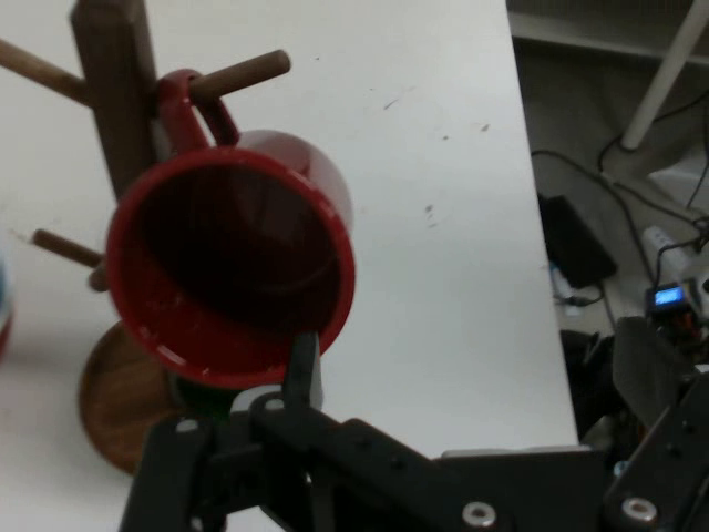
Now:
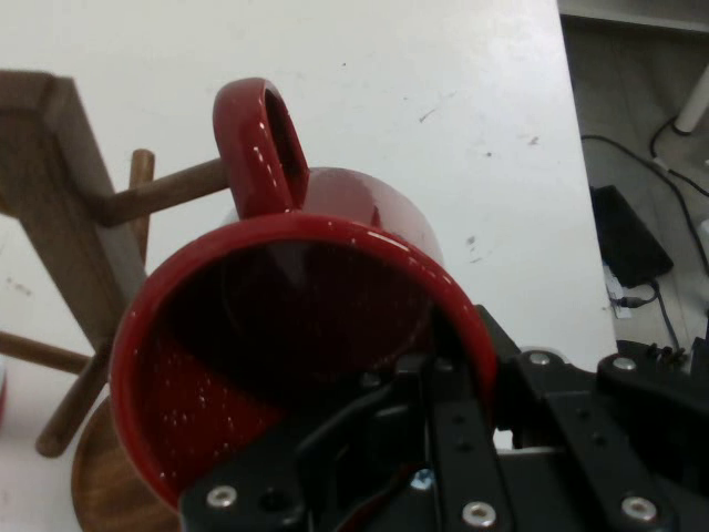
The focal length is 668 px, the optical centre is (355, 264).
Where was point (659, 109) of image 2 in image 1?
[606, 128]
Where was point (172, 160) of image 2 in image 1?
hidden
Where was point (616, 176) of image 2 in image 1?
[566, 188]
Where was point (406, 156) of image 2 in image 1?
[372, 138]
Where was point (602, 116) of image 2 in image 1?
[553, 134]
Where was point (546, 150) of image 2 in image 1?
[495, 136]
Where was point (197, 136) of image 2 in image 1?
hidden
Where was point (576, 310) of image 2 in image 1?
[519, 268]
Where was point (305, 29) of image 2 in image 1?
[281, 28]
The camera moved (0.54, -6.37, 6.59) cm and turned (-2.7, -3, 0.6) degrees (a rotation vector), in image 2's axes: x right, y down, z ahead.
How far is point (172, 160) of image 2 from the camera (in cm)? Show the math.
In image 1: hidden, so can't triangulate
Depth ≈ 58.8 cm
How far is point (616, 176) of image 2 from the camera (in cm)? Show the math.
In image 1: (566, 188)
Lens distortion: small
Without the rotation = (566, 188) rotated by (2.7, 3, -0.6) degrees = (606, 152)
Disparity in y = 152 - 176 = -24 px
Pixels from centre = 152 - 264 = -112 px
Depth = (focal length × move down - pixels from centre × move ahead) / disparity = (668 × (-6.37) - (-112) × 6.59) / (-24) = (-4255.16 - (-738.08)) / (-24) = -3517.08 / (-24) = 146.5 cm
